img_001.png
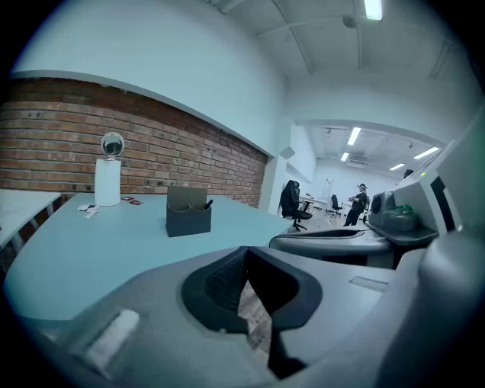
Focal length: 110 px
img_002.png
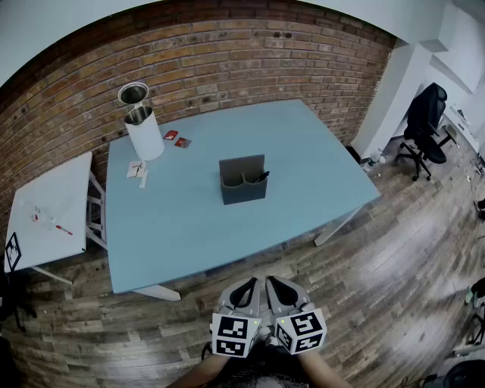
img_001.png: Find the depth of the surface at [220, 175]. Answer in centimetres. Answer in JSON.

{"result_cm": 115.4}

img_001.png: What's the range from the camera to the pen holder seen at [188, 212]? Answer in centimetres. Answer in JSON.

{"result_cm": 35.9}

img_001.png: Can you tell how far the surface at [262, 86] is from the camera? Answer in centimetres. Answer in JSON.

{"result_cm": 113.8}

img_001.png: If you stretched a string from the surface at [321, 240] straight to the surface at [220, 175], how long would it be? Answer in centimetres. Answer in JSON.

{"result_cm": 113.8}

